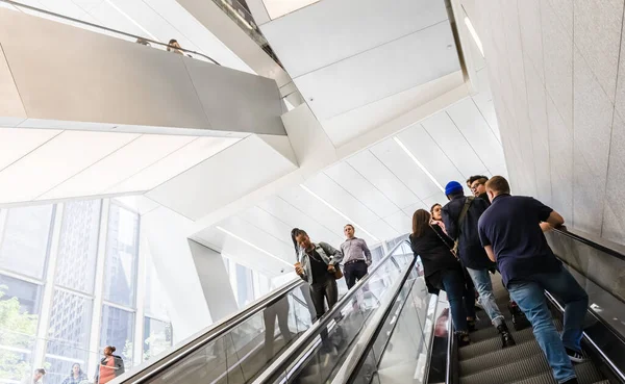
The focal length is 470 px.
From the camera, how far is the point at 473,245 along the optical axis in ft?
15.3

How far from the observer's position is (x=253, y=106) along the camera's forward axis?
11.0m

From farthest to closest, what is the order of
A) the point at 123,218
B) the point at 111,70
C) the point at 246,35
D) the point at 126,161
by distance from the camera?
the point at 123,218, the point at 246,35, the point at 126,161, the point at 111,70

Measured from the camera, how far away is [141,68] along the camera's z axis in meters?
7.44

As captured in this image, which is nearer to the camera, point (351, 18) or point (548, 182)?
point (548, 182)

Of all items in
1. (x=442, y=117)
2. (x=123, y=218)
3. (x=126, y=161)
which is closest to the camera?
(x=126, y=161)

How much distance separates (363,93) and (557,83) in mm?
6205

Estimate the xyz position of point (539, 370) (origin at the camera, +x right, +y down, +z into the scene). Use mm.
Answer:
(1809, 1430, 3746)

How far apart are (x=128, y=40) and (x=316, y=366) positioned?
592 centimetres

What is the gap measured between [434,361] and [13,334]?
24.9ft

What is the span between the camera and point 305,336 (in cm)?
449

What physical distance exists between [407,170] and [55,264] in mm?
8989

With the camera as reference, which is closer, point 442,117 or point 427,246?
point 427,246

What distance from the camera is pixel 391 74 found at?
874 cm

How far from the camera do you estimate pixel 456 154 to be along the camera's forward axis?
447 inches

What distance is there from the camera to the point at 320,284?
248 inches

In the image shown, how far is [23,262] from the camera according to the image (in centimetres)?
1076

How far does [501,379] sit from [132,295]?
12.9 metres

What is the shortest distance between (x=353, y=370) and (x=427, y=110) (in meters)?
8.15

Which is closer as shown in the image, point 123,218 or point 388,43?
point 388,43

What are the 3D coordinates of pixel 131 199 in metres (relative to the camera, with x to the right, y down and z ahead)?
(-6.06, 0.24, 15.73)

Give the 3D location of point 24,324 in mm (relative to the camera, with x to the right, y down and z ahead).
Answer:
(-6445, 2960, 10500)

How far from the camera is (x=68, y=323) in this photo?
37.7 feet
